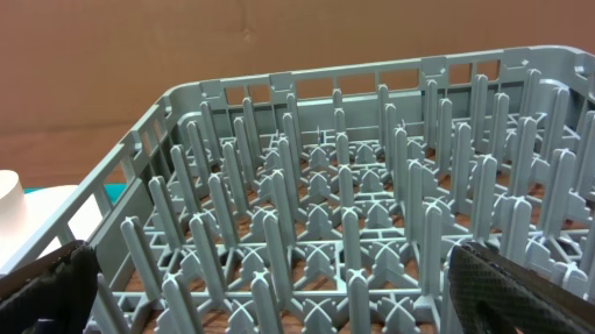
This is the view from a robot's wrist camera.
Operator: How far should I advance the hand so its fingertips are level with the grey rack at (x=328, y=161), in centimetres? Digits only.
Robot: 30.6
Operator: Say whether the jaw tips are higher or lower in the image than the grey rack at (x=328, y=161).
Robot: lower
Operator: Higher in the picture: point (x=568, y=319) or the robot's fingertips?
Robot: the robot's fingertips
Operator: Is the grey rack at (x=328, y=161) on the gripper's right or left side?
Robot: right
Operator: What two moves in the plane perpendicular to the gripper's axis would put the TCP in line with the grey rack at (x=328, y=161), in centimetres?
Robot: 6.3 right; 15.0 down
